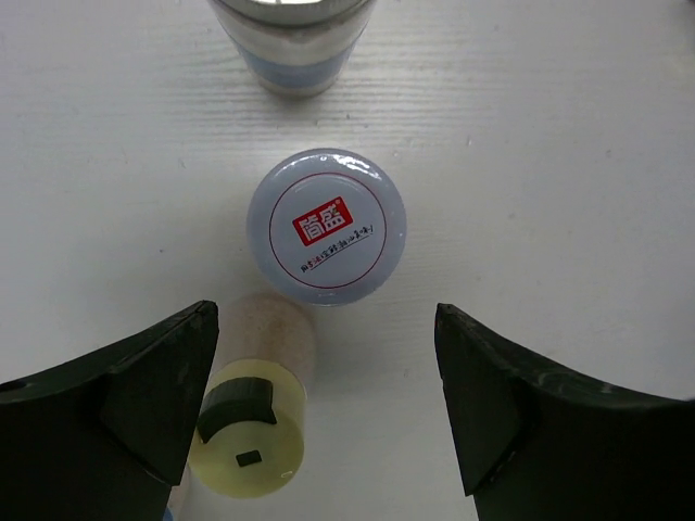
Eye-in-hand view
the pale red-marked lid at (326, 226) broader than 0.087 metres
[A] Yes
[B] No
B
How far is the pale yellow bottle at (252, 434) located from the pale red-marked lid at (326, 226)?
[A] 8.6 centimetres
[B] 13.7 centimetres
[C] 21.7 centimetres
A
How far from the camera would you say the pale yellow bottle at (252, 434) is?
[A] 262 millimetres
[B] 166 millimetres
B
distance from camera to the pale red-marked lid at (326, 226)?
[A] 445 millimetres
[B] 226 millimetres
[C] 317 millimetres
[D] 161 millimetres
D
